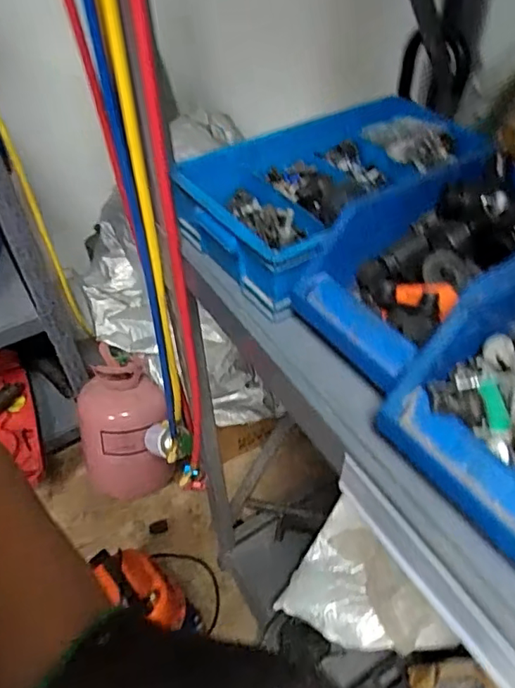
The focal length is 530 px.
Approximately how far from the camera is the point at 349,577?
1.107 m

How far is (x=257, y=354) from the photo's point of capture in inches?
51.59

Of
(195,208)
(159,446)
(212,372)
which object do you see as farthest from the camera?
(212,372)

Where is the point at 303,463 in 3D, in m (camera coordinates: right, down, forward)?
(0.132, 0.335, 1.504)

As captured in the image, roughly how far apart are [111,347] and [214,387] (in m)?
0.285

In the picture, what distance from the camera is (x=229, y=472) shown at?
1.523 meters

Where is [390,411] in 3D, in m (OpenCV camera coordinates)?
(0.099, 0.050, 0.389)

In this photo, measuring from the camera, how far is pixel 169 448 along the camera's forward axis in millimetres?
1007

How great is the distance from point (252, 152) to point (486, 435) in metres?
0.413

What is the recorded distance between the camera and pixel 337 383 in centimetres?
46.9

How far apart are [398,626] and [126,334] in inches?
35.77

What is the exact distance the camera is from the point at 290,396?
4.471ft

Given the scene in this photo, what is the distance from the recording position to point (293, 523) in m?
1.201

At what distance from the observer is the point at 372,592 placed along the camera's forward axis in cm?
106.8

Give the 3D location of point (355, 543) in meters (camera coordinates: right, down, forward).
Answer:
(0.209, 0.420, 1.126)

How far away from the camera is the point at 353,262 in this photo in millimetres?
503

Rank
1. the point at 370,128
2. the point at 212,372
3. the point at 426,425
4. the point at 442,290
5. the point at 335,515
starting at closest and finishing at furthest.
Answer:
the point at 426,425, the point at 442,290, the point at 370,128, the point at 335,515, the point at 212,372

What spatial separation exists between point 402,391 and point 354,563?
840 mm

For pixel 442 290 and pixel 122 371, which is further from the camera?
pixel 122 371

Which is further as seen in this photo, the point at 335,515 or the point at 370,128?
the point at 335,515

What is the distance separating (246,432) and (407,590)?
602 mm

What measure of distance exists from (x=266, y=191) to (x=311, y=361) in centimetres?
24.2

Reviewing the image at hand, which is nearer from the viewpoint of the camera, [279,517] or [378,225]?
[378,225]
